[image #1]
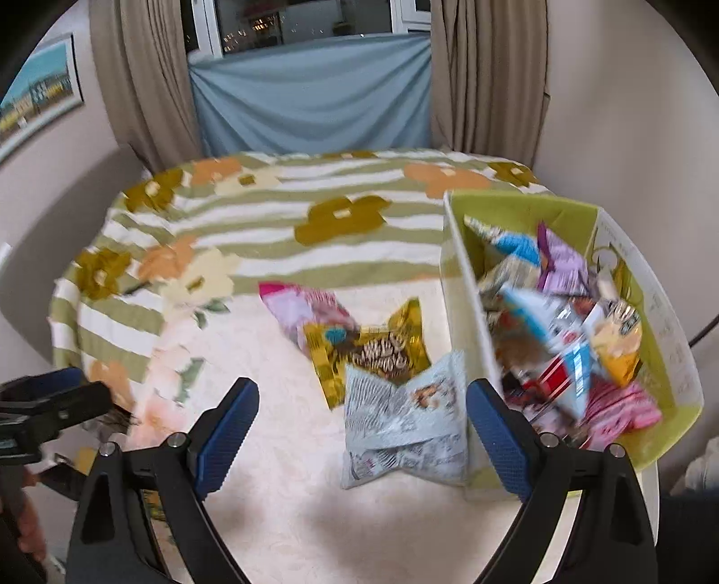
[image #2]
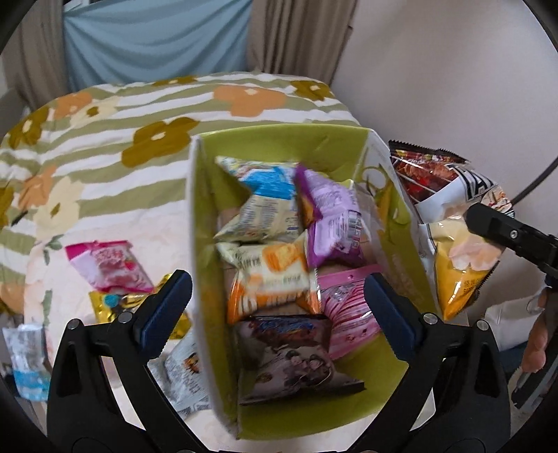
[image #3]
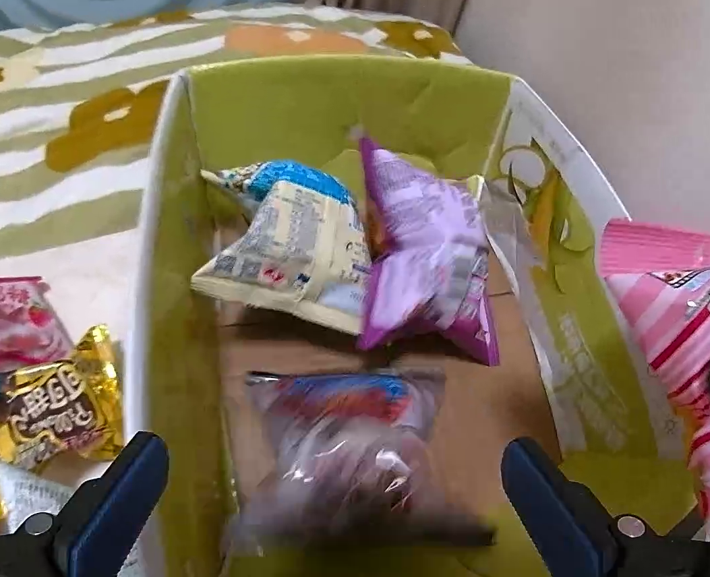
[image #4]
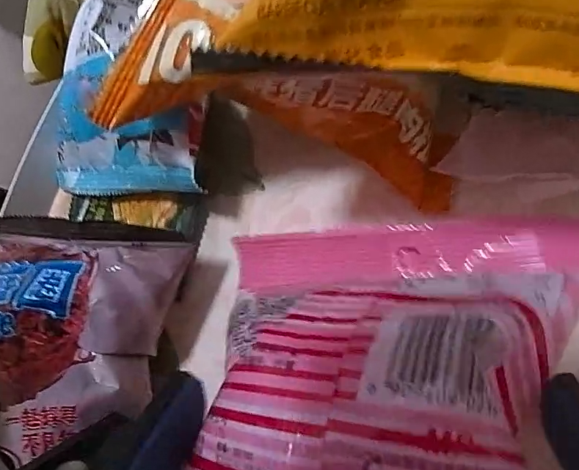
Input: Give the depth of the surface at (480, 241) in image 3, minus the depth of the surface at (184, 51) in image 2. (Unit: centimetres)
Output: -60.4
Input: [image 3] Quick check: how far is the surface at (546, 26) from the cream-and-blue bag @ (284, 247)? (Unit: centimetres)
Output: 101.9
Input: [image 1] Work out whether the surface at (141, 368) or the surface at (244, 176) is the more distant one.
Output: surface at (244, 176)
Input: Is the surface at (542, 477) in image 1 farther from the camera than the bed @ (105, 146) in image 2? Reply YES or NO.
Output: NO
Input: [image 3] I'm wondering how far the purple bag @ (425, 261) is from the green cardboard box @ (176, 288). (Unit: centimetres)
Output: 12.8
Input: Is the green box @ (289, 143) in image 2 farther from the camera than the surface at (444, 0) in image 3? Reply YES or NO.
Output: NO
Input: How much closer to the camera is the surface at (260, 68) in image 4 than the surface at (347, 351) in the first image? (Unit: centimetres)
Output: 16.9
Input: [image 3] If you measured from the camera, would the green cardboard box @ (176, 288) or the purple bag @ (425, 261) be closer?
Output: green cardboard box
